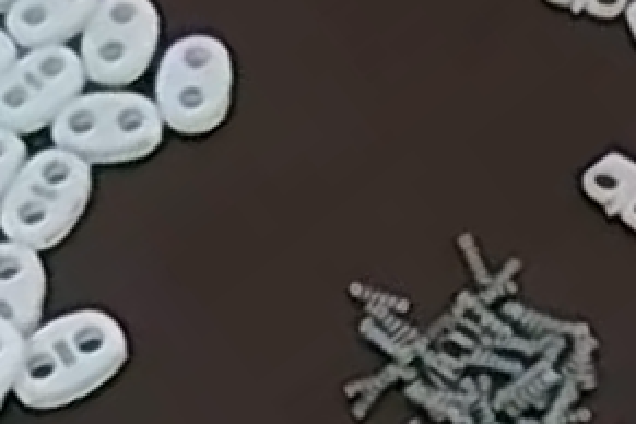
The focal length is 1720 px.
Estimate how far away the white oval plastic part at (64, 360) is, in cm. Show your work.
Edge pixels: (24, 357), (128, 357)
True size ~ 2.0 cm
Size in the image = 128 - 24 = 104 px
Depth = focal length * true size / size in the image = 1720 * 2.0 / 104 = 33.1 cm
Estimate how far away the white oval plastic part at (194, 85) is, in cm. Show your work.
Edge pixels: (195, 34), (195, 136)
True size ~ 2.1 cm
Size in the image = 136 - 34 = 102 px
Depth = focal length * true size / size in the image = 1720 * 2.1 / 102 = 35.4 cm
